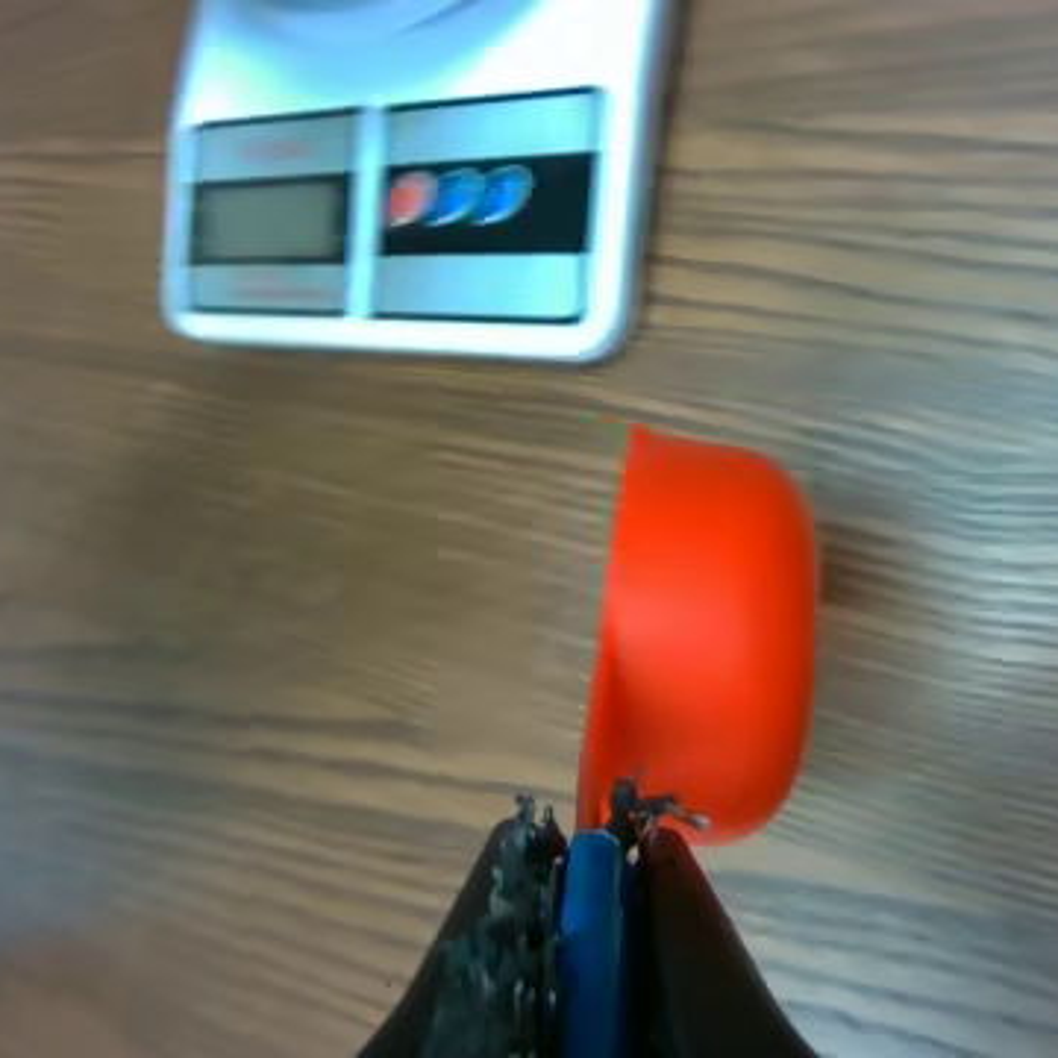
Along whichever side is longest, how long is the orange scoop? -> 5.0cm.
